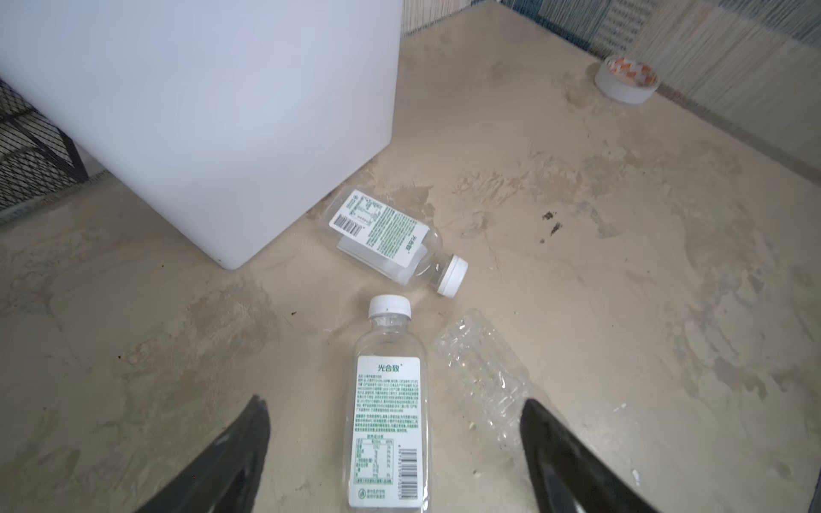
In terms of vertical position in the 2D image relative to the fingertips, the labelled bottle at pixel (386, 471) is further down.
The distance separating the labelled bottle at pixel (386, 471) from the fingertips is 0.15 m.
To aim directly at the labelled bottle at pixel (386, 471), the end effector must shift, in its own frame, down.
